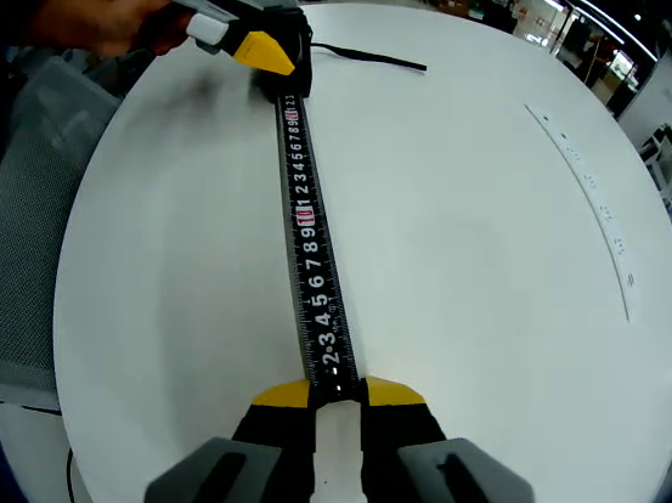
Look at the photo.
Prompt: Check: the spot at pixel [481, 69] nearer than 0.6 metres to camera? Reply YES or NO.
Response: YES

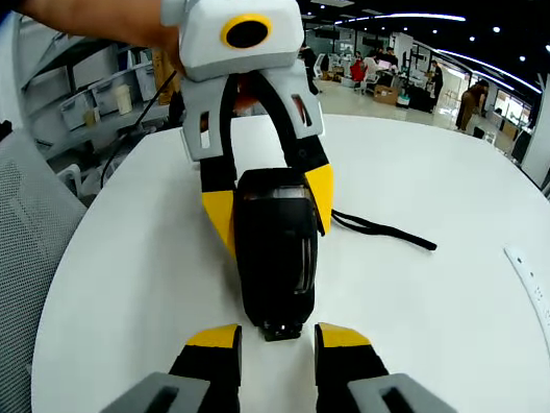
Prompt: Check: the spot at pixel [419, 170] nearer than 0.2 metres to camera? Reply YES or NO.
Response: NO

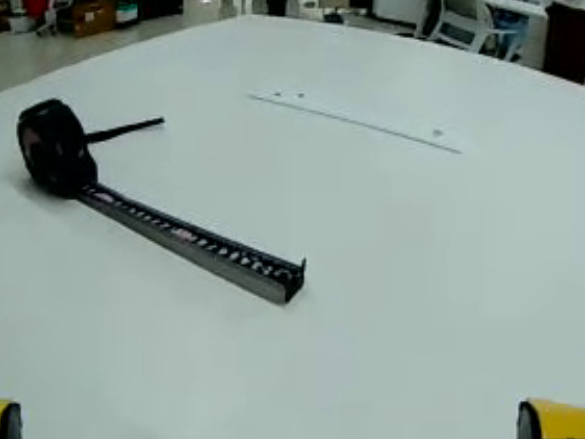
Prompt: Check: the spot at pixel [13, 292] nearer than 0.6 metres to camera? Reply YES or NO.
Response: YES

